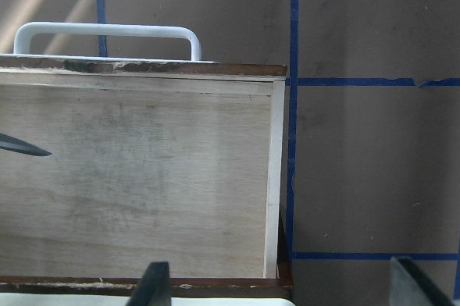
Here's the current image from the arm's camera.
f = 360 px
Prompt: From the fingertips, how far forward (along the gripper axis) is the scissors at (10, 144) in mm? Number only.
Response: 131

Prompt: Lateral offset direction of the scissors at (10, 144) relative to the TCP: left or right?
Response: left

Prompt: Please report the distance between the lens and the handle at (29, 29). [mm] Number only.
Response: 319

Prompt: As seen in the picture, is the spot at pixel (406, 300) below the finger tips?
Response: yes

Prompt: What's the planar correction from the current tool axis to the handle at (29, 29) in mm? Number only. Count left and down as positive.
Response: [209, -135]

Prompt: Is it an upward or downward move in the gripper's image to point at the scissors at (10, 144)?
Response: up

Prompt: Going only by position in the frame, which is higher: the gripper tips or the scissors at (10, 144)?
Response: the scissors at (10, 144)

